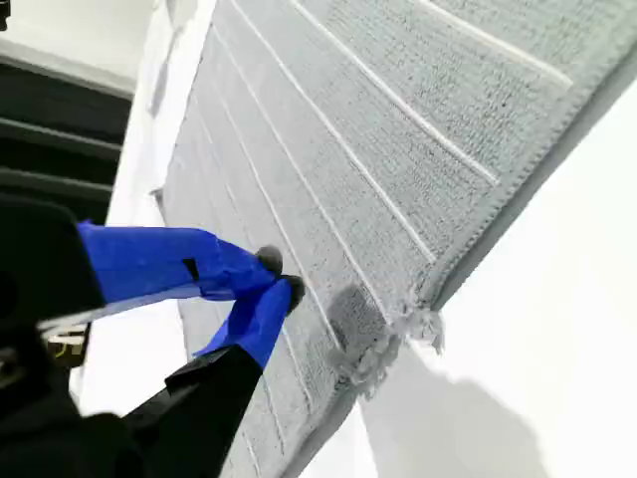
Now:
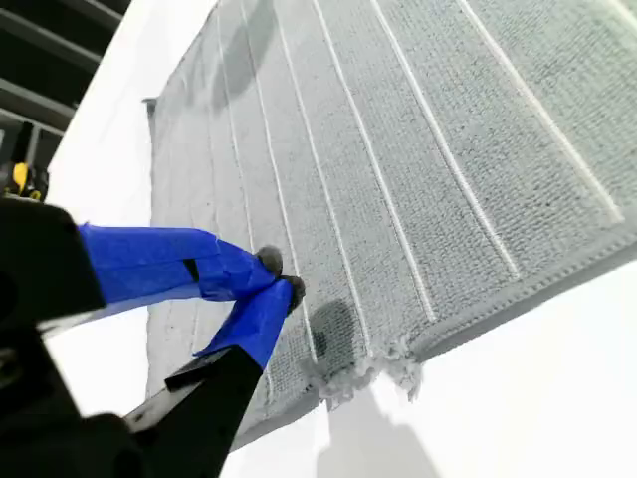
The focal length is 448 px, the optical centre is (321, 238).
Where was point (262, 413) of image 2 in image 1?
[307, 427]
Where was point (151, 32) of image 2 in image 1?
[148, 136]
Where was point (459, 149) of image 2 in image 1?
[412, 96]
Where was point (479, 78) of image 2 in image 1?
[412, 30]
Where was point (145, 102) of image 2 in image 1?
[153, 193]
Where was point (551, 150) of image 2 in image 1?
[491, 56]
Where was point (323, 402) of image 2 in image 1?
[361, 394]
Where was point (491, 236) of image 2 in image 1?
[462, 158]
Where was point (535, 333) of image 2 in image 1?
[532, 228]
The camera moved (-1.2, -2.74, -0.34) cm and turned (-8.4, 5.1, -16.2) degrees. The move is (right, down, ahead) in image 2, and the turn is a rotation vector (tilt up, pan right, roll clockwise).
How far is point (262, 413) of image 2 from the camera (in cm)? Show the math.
Same point in image 1: (307, 427)
Lens distortion: small
With the camera's turn undone = (307, 427) rotated by (8.4, -5.1, 16.2) degrees = (227, 340)
Parallax in y = 340 - 413 = -73 px
Pixels from centre = 340 - 238 = 102 px
Depth = (focal length · move down - pixels from centre · move ahead) / parallax = (448 · (-2.74) - 102 · (-0.34)) / (-73) = (-1227.52 - (-34.68)) / (-73) = -1192.84 / (-73) = 16.3 cm
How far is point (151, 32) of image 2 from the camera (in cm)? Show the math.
Same point in image 1: (148, 136)
Lens distortion: small
With the camera's turn undone = (148, 136) rotated by (8.4, -5.1, 16.2) degrees = (139, 4)
Parallax in y = 4 - 32 = -28 px
Pixels from centre = 4 - 238 = -234 px
Depth = (focal length · move down - pixels from centre · move ahead) / parallax = (448 · (-2.74) - (-234) · (-0.34)) / (-28) = (-1227.52 - 79.56) / (-28) = -1307.08 / (-28) = 46.7 cm
